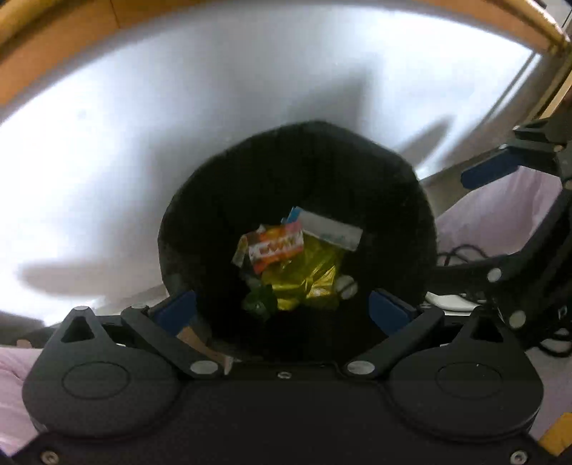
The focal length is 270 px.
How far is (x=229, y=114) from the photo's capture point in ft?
0.874

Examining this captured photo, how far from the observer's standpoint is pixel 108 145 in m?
0.220

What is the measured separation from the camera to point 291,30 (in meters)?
0.194

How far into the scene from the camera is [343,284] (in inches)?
14.80

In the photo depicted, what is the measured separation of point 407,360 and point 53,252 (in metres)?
0.464

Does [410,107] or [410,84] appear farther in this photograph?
[410,107]

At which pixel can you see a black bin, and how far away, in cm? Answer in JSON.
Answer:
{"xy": [411, 229], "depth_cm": 28.8}

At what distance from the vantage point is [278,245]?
1.233 feet

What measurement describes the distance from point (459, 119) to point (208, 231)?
2.006 feet

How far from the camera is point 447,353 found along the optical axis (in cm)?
5.8

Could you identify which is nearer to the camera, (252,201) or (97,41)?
(97,41)

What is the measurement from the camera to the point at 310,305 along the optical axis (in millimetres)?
368

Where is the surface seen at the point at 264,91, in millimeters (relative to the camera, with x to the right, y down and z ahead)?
(-20, -141, 257)

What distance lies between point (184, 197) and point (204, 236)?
0.064 meters

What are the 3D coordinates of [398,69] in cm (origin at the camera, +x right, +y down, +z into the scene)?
(15.3, -20.9, 29.0)

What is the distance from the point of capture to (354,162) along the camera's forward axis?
31.9 cm

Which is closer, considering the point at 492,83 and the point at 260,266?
the point at 260,266

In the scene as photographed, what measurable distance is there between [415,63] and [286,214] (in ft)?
0.976
